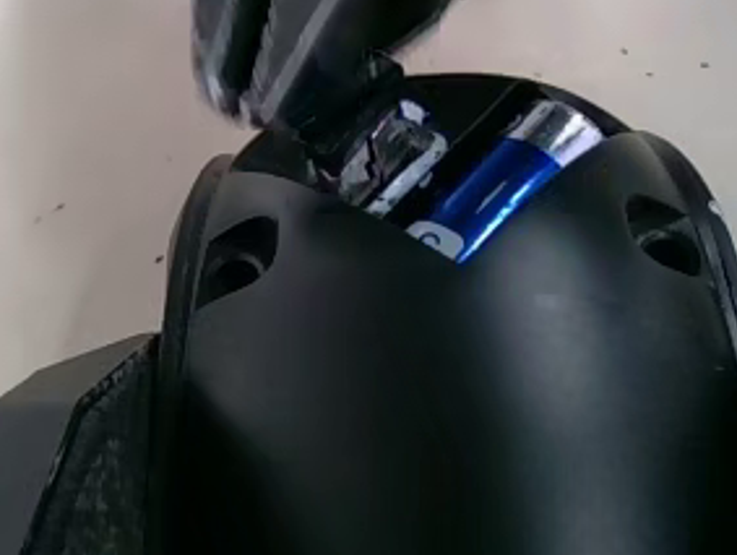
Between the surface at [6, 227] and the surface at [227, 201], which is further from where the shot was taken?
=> the surface at [6, 227]
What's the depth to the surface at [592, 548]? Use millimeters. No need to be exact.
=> around 77 millimeters
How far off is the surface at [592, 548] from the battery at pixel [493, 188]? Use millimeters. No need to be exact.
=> around 33 millimeters
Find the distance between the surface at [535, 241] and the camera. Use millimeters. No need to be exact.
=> around 90 millimeters
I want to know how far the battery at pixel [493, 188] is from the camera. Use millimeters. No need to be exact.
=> around 93 millimeters
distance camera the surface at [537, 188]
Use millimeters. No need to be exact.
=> around 94 millimeters
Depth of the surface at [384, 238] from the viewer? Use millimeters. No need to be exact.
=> around 90 millimeters
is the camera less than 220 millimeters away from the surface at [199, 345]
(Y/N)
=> Y
